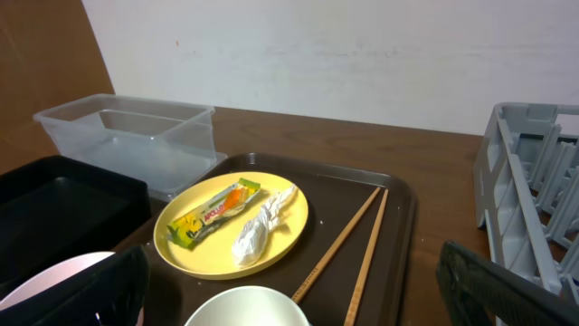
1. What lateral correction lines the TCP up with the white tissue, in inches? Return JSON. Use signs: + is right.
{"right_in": -1.5}
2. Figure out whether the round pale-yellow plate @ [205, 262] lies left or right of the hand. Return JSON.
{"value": "left"}
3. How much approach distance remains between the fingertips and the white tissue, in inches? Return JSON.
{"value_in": 6.6}
